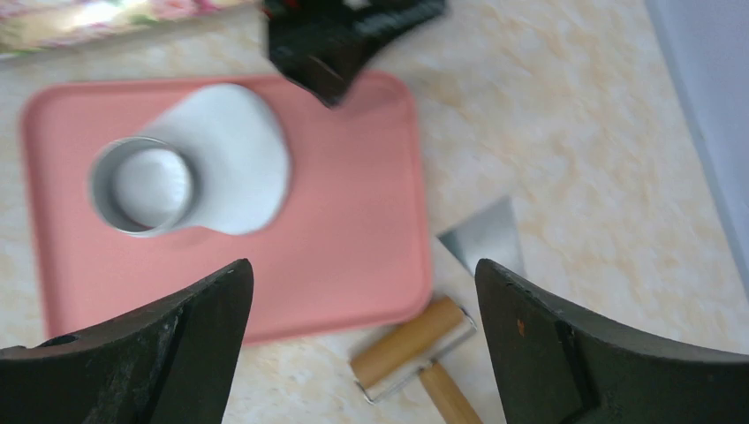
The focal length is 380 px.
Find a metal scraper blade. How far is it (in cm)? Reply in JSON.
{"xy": [484, 234], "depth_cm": 36.6}
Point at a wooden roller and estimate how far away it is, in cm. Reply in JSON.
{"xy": [411, 344], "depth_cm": 32.5}
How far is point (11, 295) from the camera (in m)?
0.29
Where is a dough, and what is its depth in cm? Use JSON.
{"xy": [238, 159], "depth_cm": 30.8}
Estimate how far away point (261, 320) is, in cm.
32.4
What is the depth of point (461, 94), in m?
0.36
